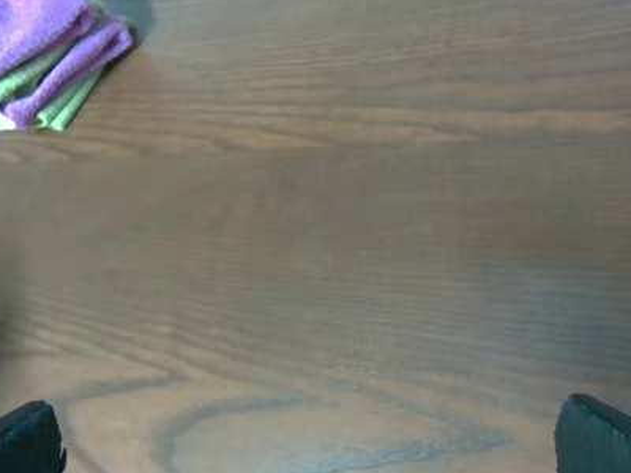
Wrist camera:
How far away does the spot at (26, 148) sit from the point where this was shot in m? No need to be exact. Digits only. 0.52
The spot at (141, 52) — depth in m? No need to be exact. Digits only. 0.53
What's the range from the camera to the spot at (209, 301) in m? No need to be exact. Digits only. 0.35
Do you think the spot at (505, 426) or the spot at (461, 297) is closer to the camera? spot at (505, 426)
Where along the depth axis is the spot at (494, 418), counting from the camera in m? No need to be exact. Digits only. 0.25
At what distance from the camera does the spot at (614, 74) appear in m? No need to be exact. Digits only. 0.32
